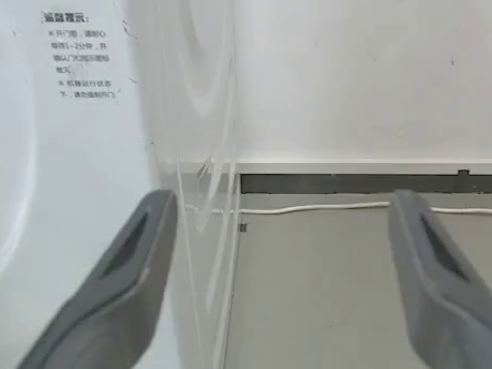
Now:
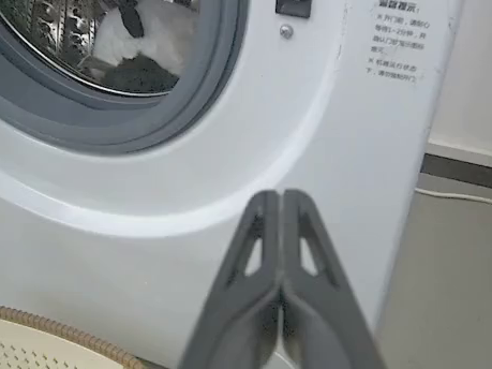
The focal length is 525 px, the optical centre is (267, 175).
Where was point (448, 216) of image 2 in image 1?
[287, 231]
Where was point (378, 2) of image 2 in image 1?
[44, 18]
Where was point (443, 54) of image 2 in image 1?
[131, 61]
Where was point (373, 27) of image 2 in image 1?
[49, 46]
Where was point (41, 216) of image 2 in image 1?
out of view
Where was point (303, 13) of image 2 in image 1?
out of view
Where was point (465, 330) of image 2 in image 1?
[320, 341]
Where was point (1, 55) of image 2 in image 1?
out of view
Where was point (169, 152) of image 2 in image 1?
out of view
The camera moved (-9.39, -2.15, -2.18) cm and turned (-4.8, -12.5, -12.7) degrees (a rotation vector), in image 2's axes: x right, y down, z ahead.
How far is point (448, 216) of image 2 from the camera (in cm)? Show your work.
Same point in image 1: (287, 231)
Lens distortion: small
With the camera's turn undone = (287, 231) rotated by (4.8, 12.5, 12.7) degrees = (395, 204)
Parallax in x = 395 − 448 = -53 px
Pixels from centre = 395 − 267 = 128 px
Depth = (focal length × move right − pixels from centre × move ahead) / parallax = (525 × (-9.39) − 128 × (-2.18)) / (-53) = (-4929.75 − (-279.04)) / (-53) = -4650.71 / (-53) = 87.7 cm
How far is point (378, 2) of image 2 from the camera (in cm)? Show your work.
Same point in image 1: (44, 18)
Lens distortion: small
With the camera's turn undone = (44, 18) rotated by (4.8, 12.5, 12.7) degrees = (207, -52)
Parallax in x = 207 − 378 = -171 px
Pixels from centre = 207 − 267 = -60 px
Depth = (focal length × move right − pixels from centre × move ahead) / parallax = (525 × (-9.39) − (-60) × (-2.18)) / (-171) = (-4929.75 − 130.8) / (-171) = -5060.55 / (-171) = 29.6 cm
